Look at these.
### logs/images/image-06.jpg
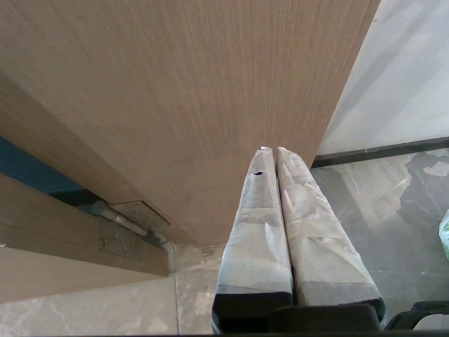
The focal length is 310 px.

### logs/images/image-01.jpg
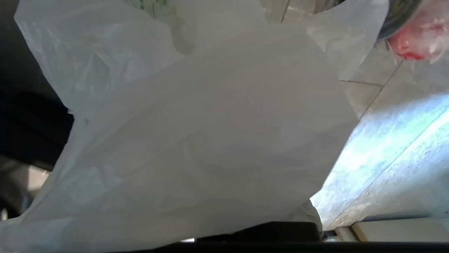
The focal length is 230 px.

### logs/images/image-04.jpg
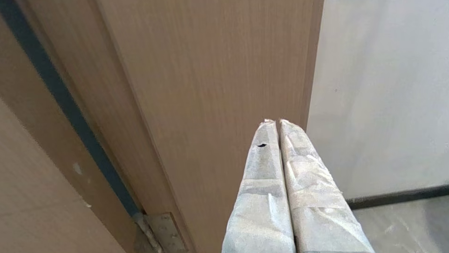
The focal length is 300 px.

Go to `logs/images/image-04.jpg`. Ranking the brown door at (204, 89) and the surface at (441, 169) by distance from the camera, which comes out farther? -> the surface at (441, 169)
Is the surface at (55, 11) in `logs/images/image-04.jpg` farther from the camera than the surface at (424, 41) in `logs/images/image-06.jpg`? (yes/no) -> no
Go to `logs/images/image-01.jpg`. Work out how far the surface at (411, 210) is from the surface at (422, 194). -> 215 mm
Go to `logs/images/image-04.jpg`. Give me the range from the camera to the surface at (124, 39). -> 284 mm
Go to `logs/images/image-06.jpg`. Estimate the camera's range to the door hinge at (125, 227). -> 479 mm
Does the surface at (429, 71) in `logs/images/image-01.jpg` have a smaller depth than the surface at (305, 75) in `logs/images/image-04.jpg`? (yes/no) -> no
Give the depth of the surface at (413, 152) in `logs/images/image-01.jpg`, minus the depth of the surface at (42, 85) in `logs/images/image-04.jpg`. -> 749 mm
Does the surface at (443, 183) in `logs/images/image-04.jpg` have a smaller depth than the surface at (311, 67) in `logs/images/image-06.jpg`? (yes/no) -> no
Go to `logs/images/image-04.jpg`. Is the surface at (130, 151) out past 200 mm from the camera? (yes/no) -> yes
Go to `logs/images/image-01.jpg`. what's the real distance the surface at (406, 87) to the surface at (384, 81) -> 116 mm
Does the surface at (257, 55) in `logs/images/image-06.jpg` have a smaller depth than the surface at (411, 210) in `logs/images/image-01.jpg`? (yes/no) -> yes
